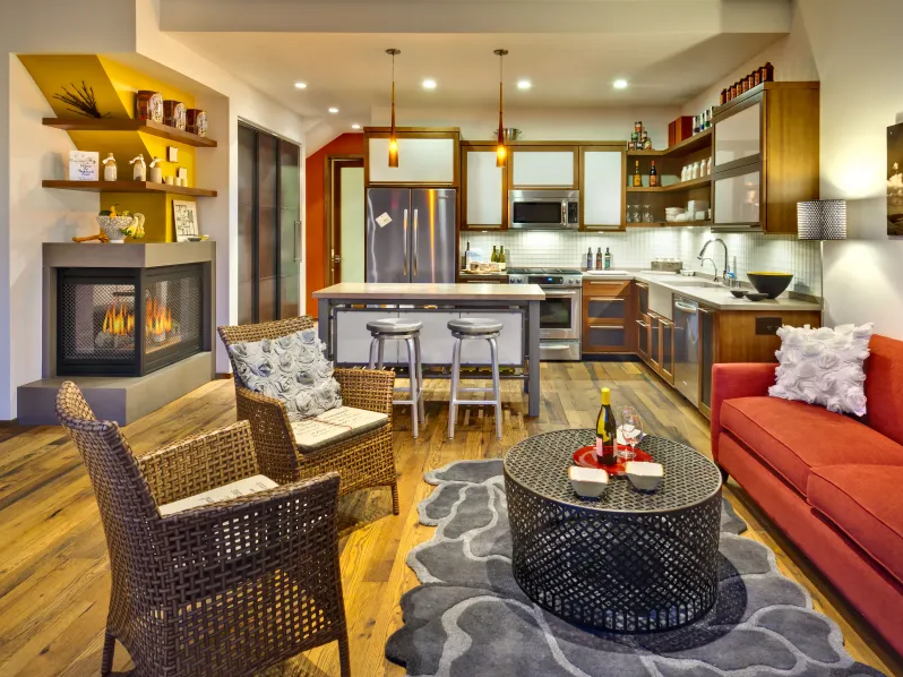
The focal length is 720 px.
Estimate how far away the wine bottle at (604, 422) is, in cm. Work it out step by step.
Edges: (605, 387), (606, 466)
Real size: about 29.3 cm
Apparent size = sqrt((606 - 605)^2 + (466 - 387)^2) = 79 px
Distance from the camera = focal length * real size / apparent size = 720 * 29.3 / 79 = 267.0 cm
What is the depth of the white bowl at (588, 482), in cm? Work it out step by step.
Edges: (568, 480), (608, 480)
Real size: about 12.8 cm
Apparent size = 608 - 568 = 40 px
Distance from the camera = focal length * real size / apparent size = 720 * 12.8 / 40 = 230.4 cm
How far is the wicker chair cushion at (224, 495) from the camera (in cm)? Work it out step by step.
Edges: (158, 510), (273, 480)
Real size: about 36.4 cm
Apparent size = sqrt((273 - 158)^2 + (510 - 480)^2) = 119 px
Distance from the camera = focal length * real size / apparent size = 720 * 36.4 / 119 = 220.2 cm
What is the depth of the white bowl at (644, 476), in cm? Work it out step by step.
Edges: (625, 474), (664, 474)
Real size: about 13.1 cm
Apparent size = 664 - 625 = 39 px
Distance from the camera = focal length * real size / apparent size = 720 * 13.1 / 39 = 241.8 cm
